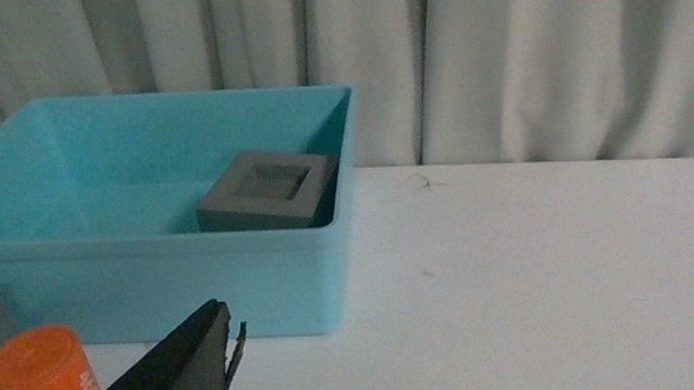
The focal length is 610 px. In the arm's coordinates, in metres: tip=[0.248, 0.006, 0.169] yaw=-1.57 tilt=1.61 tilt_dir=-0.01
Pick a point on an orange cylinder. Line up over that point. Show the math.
Orange cylinder: at (40, 375)
Spot straight below the gripper: below the image
Error right in the image ≈ -0.208 m
Error up in the image ≈ 0.156 m
Image right, in the arm's axes = (cos(yaw), sin(yaw)) = (cos(-1.57), sin(-1.57)) = (0.001, -1.000)
Image up, in the arm's axes = (-sin(yaw), cos(yaw)) = (1.000, 0.001)
Move = error right * image right + error up * image up = -0.208 * (0.001, -1.000) + 0.156 * (1.000, 0.001) = (0.156, 0.208) m
Goal = tip + move = (0.248, 0.006) + (0.156, 0.208) = (0.404, 0.214) m
Length of the move = sqrt(0.156^2 + 0.208^2) = 0.260 m
Lined up already (within 0.02 m)? 0.260 >= 0.02, so no
